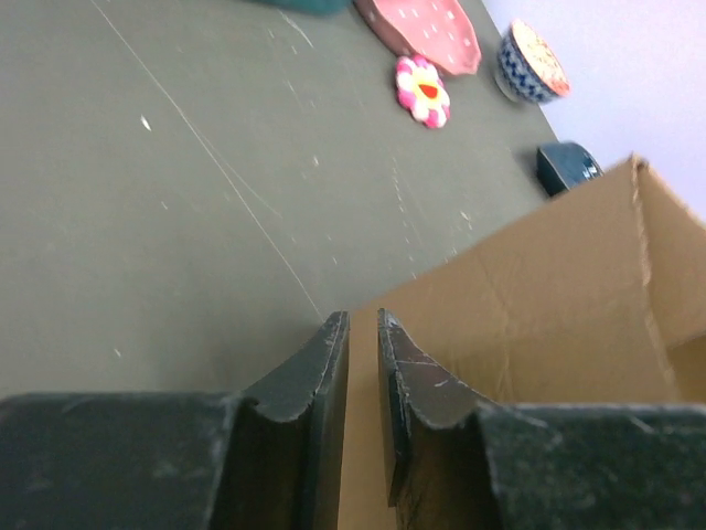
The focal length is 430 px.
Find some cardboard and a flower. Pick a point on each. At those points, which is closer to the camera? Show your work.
Cardboard: pixel (611, 253), depth: about 12.9 cm
Flower: pixel (423, 94), depth: about 41.0 cm
Comparison: 12.9 < 41.0
Closer to the camera: cardboard
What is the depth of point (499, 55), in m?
0.551
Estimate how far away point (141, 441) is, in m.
0.032
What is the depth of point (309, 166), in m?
0.304
